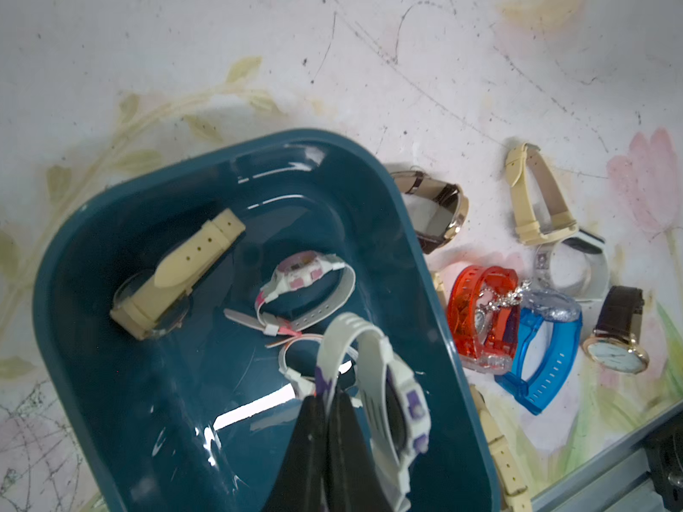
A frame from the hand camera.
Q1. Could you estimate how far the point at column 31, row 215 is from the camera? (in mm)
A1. ~151 mm.

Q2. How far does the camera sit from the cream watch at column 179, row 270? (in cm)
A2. ~13.0 cm.

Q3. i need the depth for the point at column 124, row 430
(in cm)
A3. ~12.7 cm.

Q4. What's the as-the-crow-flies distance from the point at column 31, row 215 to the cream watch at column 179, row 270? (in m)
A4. ~0.104 m.

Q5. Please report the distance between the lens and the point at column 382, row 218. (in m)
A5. ~0.162 m.

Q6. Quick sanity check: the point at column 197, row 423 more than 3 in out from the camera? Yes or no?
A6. Yes.

